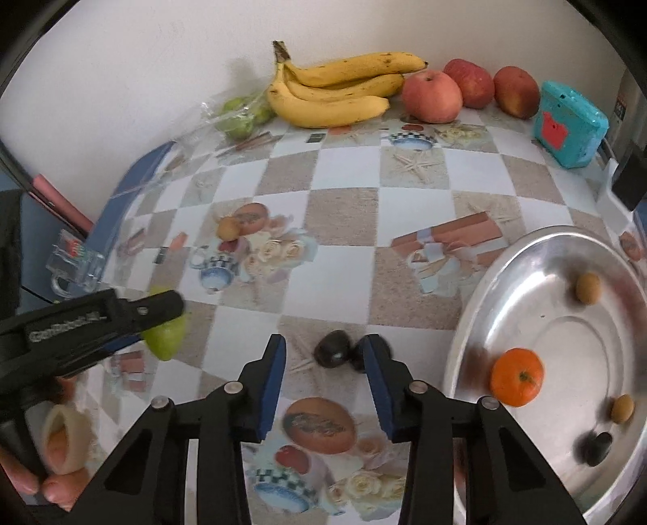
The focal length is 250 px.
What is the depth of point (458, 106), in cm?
19.6
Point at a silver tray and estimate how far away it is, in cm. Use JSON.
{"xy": [495, 321], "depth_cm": 13.4}
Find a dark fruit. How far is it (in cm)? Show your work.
Location: (331, 352)
Opposite edges: (324, 337), (342, 364)
Span in pixels = √((342 − 324)² + (364 − 337)²) = 32 px
True span ≈ 2.0 cm
Depth = focal length × true span / span in pixels = 250 × 2.0 / 32 = 15.6 cm
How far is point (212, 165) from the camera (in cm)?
31.0
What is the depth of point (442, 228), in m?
0.177
